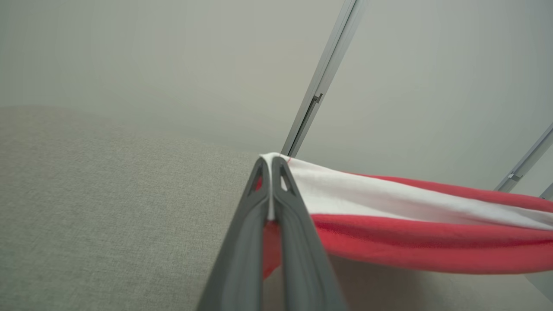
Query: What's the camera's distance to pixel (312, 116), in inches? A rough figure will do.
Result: 30 in.
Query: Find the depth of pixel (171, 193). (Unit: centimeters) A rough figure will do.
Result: 27 cm.
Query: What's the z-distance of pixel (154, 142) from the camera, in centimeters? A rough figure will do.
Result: 36 cm.
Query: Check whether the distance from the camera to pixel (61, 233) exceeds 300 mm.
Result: No.
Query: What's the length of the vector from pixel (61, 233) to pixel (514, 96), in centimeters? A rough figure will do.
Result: 130 cm.
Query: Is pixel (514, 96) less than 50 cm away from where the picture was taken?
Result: No.
